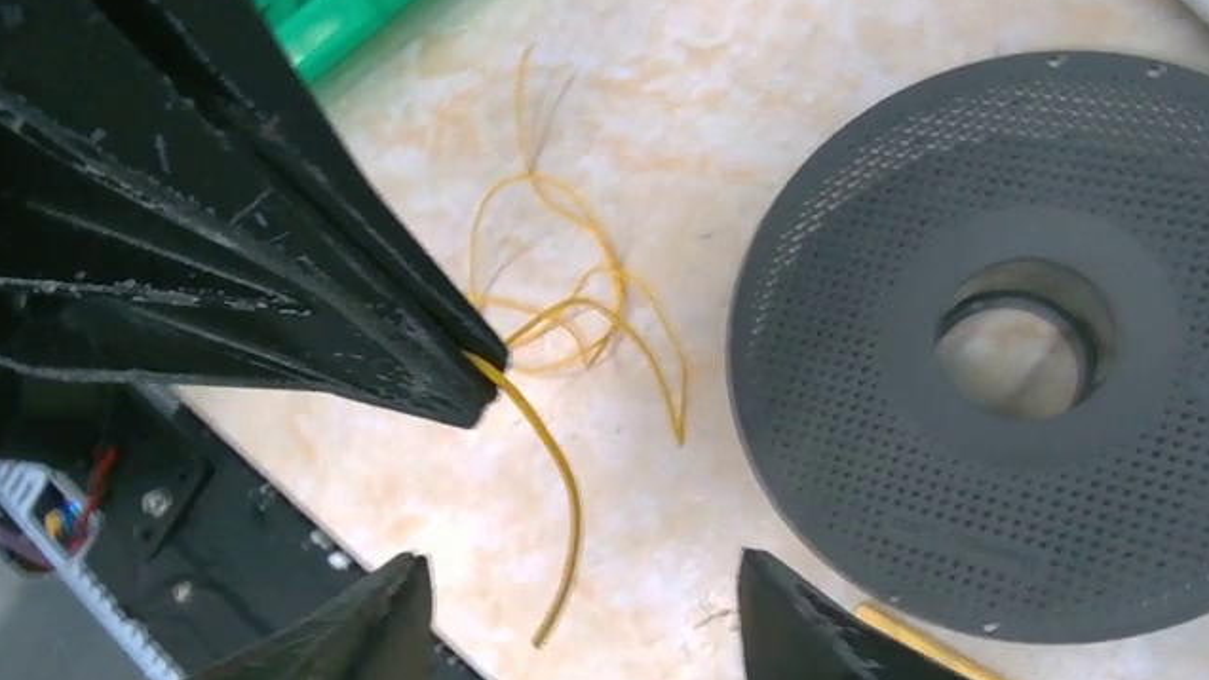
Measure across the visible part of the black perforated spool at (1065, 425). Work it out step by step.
Real span: about 19.4 cm
Endpoints: (1065, 54), (1065, 641)
Span in pixels = 641 - 54 = 587 px
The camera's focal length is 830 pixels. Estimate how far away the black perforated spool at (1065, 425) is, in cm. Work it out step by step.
Depth = focal length * real span / span in pixels = 830 * 19.4 / 587 = 27.4 cm
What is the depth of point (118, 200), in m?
0.11
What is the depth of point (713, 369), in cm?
37.2
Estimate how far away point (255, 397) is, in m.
0.46
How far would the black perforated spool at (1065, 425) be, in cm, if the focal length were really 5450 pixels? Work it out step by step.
Depth = focal length * real span / span in pixels = 5450 * 19.4 / 587 = 180.1 cm
